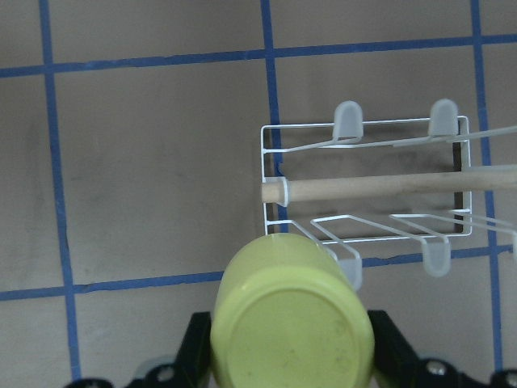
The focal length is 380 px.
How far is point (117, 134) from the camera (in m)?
0.405
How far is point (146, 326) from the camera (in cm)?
41.3
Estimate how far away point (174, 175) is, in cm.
40.9
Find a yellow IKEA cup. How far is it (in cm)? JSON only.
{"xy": [292, 326], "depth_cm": 13.1}
